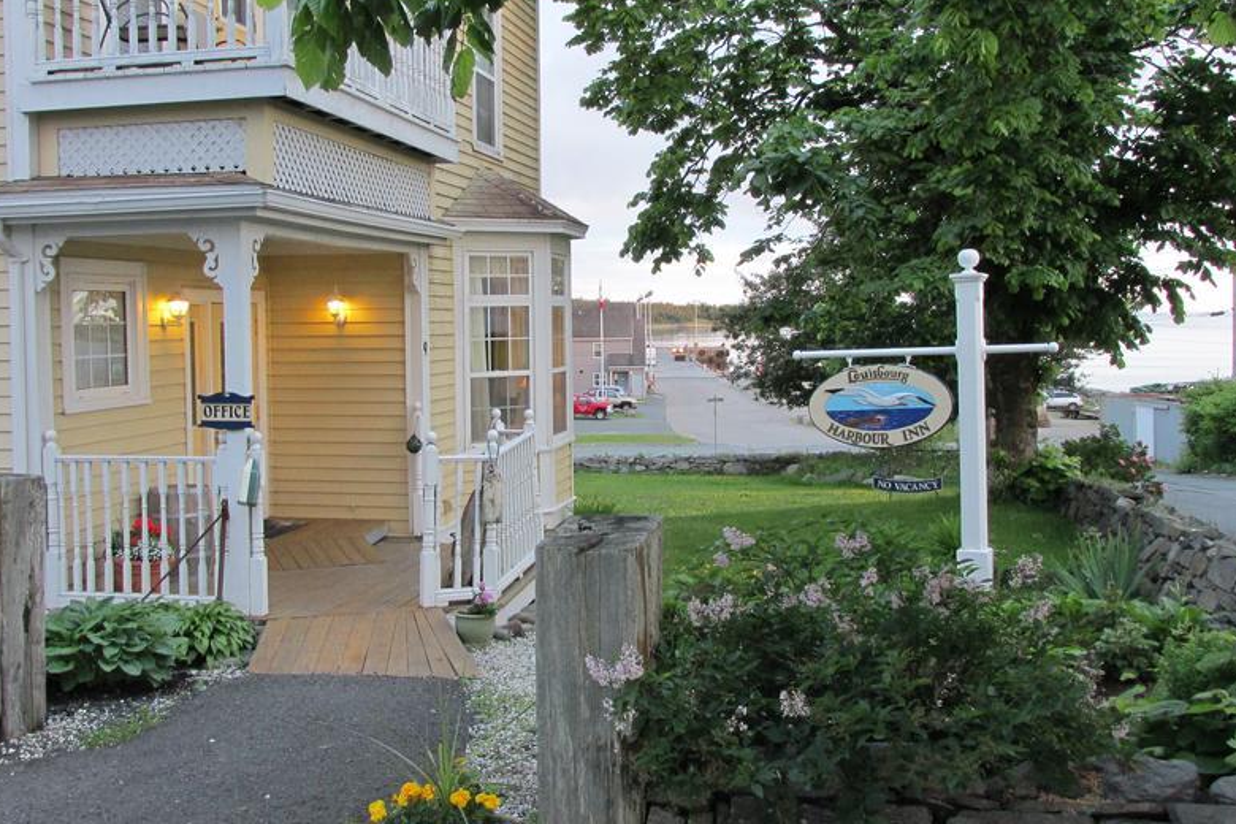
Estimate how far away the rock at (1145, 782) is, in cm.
352.9
